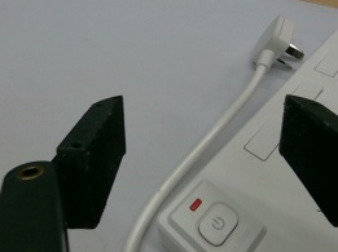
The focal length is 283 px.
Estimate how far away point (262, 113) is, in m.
0.175
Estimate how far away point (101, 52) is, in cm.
27.0
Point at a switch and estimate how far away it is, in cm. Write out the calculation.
Position in the image: (218, 225)
Edge pixels: (206, 215), (231, 233)
Apparent size = sqrt((231 - 206)^2 + (233 - 215)^2) = 31 px
Physical size: about 1.3 cm
Distance from the camera = focal length * physical size / apparent size = 283 * 1.3 / 31 = 11.9 cm
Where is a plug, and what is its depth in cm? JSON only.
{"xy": [278, 36], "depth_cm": 21.3}
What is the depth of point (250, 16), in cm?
29.8
